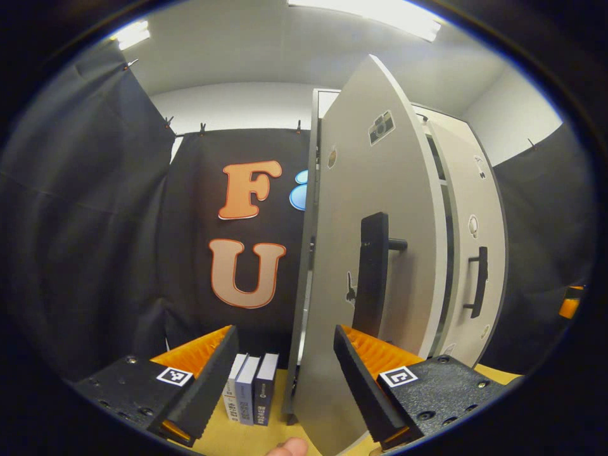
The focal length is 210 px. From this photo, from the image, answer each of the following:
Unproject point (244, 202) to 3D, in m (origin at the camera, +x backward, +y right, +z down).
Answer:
(-0.852, -0.260, -0.125)

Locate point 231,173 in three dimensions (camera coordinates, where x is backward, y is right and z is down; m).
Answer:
(-0.884, -0.339, -0.294)

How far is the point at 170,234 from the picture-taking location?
2.436 feet

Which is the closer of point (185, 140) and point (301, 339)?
point (301, 339)

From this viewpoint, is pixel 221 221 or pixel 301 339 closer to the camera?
pixel 301 339

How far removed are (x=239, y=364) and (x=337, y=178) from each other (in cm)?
55.1

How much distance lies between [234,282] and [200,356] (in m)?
0.760

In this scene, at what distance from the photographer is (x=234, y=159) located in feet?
2.968

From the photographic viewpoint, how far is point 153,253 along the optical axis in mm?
663

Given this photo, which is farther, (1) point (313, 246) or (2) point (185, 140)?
(2) point (185, 140)

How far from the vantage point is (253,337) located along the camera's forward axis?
2.421 feet

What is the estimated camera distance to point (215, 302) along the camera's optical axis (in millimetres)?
764

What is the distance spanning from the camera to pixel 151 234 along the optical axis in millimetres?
662

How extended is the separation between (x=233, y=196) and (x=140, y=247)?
0.477m

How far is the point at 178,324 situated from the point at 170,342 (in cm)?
12.0

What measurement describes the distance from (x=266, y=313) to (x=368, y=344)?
755 mm

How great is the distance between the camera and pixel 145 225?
629 mm

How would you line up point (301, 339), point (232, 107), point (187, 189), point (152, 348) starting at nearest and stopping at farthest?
point (301, 339), point (152, 348), point (187, 189), point (232, 107)

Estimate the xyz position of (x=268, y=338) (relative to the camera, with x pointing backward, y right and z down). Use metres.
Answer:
(-0.740, -0.145, 0.538)

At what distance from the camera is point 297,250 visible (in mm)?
818

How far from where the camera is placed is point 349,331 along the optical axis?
0.133 meters

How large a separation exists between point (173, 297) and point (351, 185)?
859 mm

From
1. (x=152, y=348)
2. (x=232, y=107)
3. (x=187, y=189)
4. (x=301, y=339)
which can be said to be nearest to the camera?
(x=301, y=339)
